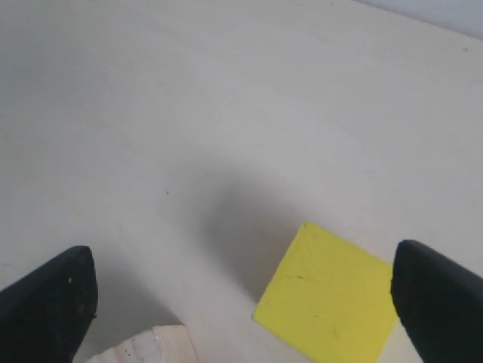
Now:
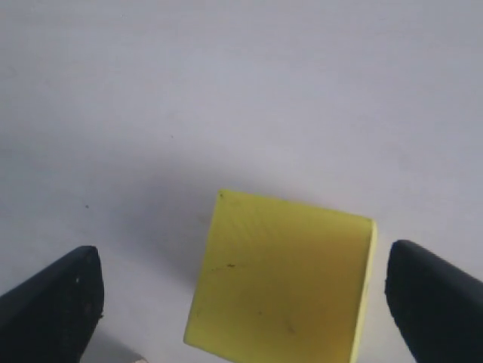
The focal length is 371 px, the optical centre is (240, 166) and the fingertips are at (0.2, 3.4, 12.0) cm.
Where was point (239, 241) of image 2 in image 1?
[310, 262]
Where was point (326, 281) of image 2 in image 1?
[368, 306]
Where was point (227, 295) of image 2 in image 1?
[293, 297]
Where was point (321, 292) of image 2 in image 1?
[363, 313]
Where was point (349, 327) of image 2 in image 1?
[379, 340]
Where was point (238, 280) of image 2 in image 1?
[304, 289]
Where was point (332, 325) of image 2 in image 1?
[366, 337]
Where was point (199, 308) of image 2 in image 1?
[269, 299]
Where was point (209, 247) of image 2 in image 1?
[285, 260]
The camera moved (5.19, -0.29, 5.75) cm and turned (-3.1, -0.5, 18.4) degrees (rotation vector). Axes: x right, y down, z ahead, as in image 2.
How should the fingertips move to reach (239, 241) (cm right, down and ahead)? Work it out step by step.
Match in image 1: (310, 262)
Lens distortion: small
Corrected for the turn = (310, 262) rotated by (3.1, 0.5, -18.4) degrees = (336, 214)
Parallax in x = 336 - 239 = 97 px
Pixels from centre = 336 - 240 = 96 px
Depth = (focal length × move right - pixels from centre × move ahead) / parallax = (371 × 5.19 - 96 × 5.75) / 97 = (1925.49 - 552) / 97 = 1373.49 / 97 = 14.2 cm
Right of the camera = (x - centre x) × depth / focal length = (239 - 240) × 14.2 / 371 = 0.0 cm
Down from the camera = (y - centre y) × depth / focal length = (241 - 166) × 14.2 / 371 = 2.9 cm
Offset = (right, down, depth) - fingertips = (0.0, 2.9, 14.2) - (0.2, 3.4, 12.0) = (-0.2, -0.5, 2.2) cm
Between the fingers? no
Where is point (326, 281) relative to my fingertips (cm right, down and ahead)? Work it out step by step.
Match in image 1: (368, 306)
Lens distortion: small
Corrected for the turn = (368, 306) rotated by (3.1, 0.5, -18.4) degrees = (404, 237)
Parallax in x = 404 - 326 = 78 px
Pixels from centre = 404 - 240 = 164 px
Depth = (focal length × move right - pixels from centre × move ahead) / parallax = (371 × 5.19 - 164 × 5.75) / 78 = (1925.49 - 943) / 78 = 982.49 / 78 = 12.6 cm
Right of the camera = (x - centre x) × depth / focal length = (326 - 240) × 12.6 / 371 = 2.9 cm
Down from the camera = (y - centre y) × depth / focal length = (281 - 166) × 12.6 / 371 = 3.9 cm
Offset = (right, down, depth) - fingertips = (2.9, 3.9, 12.6) - (0.2, 3.4, 12.0) = (2.7, 0.5, 0.6) cm
Between the fingers? maybe
